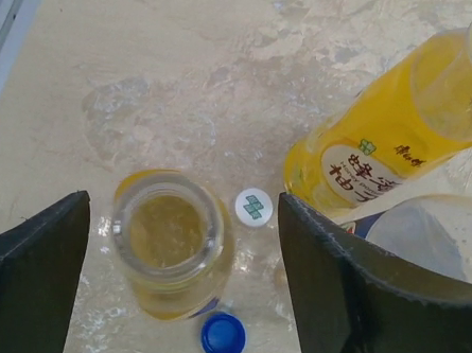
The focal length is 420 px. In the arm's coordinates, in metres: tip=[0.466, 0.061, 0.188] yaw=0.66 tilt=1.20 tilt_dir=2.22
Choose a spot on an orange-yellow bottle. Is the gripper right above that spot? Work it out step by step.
Orange-yellow bottle: pixel (466, 81)
Going straight down, the gripper lands at: (184, 246)
Gap right in the image ≈ 0.098 m
Gap up in the image ≈ 0.038 m
Image right, in the arm's axes = (cos(yaw), sin(yaw)) = (cos(0.66), sin(0.66)) = (0.790, 0.613)
Image up, in the arm's axes = (-sin(yaw), cos(yaw)) = (-0.613, 0.790)
Move = gap right × image right + gap up × image up = 0.098 × (0.790, 0.613) + 0.038 × (-0.613, 0.790) = (0.054, 0.090) m
Target = tip + move = (0.466, 0.061) + (0.054, 0.090) = (0.520, 0.151) m
Distance to move = √(0.054² + 0.090²) = 0.105 m
Lined up (within 0.02 m)? 0.105 ≥ 0.02, so no
